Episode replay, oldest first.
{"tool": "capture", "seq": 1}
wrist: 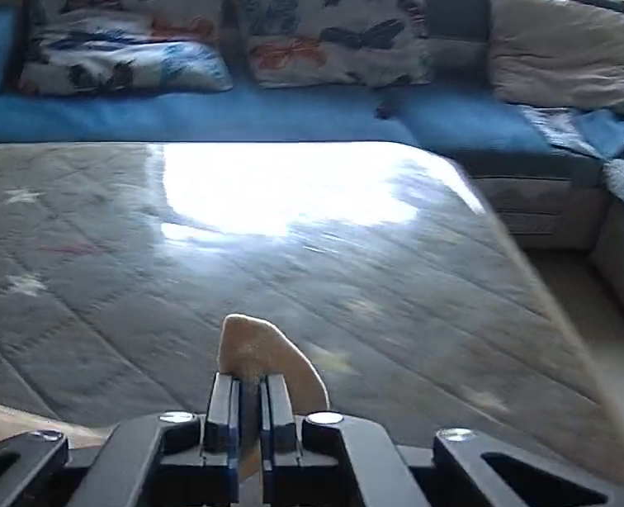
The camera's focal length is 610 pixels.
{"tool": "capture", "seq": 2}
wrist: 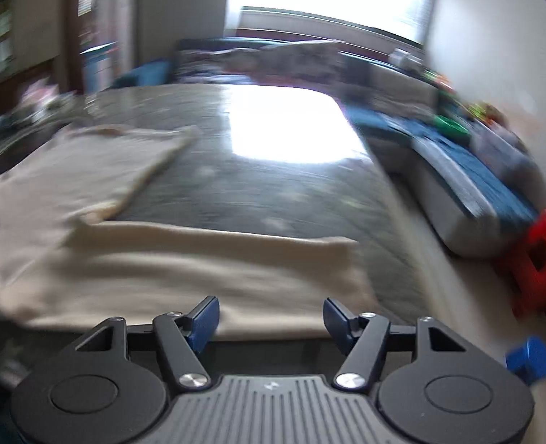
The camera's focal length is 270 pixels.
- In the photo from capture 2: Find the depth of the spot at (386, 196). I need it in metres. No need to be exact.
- 0.29 metres
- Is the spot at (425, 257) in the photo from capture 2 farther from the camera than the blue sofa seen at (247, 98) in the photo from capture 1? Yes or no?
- no
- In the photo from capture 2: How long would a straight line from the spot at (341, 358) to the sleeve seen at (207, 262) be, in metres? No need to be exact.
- 0.12 metres
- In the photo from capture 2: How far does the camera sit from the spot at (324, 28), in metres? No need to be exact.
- 2.12 metres
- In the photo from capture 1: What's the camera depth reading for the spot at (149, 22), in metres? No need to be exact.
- 1.67 metres
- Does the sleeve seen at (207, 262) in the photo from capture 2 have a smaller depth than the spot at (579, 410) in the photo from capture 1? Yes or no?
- yes
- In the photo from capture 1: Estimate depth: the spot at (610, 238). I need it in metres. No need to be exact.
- 1.55 metres
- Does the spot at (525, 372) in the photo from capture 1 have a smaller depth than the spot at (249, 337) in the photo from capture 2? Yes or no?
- no
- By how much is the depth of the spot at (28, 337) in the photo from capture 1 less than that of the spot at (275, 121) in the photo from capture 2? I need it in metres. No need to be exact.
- 0.11 metres
